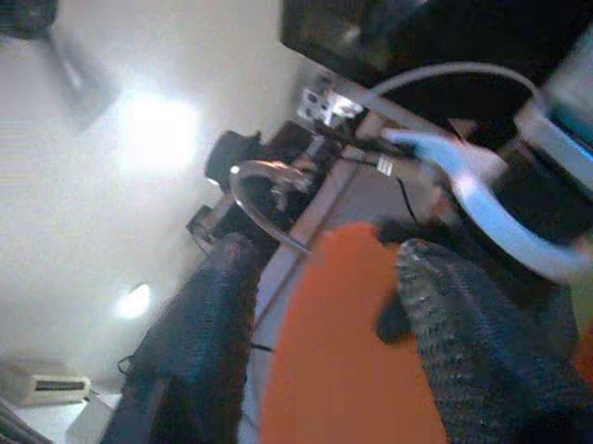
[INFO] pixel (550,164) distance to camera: 15 cm
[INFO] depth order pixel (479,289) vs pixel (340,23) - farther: pixel (340,23)
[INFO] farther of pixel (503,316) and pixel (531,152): pixel (531,152)
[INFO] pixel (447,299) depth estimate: 8 cm
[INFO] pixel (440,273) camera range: 8 cm
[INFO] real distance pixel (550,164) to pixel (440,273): 11 cm
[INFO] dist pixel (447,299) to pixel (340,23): 61 cm
